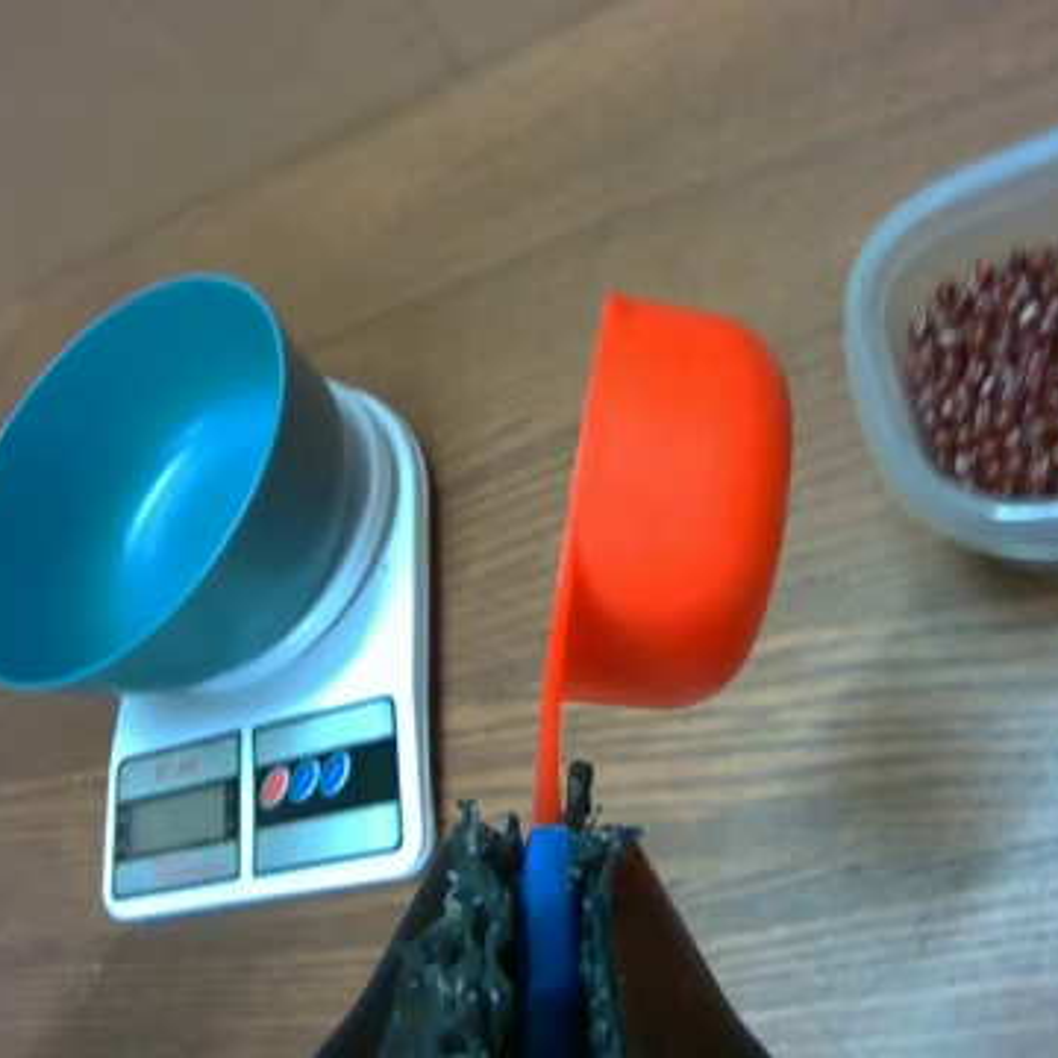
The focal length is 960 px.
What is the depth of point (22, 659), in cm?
35.2
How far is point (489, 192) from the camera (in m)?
0.482
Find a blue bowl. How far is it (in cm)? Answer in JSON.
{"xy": [151, 530], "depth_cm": 42.2}
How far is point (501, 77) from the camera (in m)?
0.522
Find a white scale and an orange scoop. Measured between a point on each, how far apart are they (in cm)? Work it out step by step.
White scale: pixel (268, 762), depth ≈ 36.2 cm
Orange scoop: pixel (680, 465), depth ≈ 12.3 cm
Difference across the image ≈ 16.2 cm
Depth difference = 36.2 − 12.3 = 23.9 cm
Distance = √(difference across the image² + depth difference²) = √(16.2² + 23.9²) = 28.9 cm
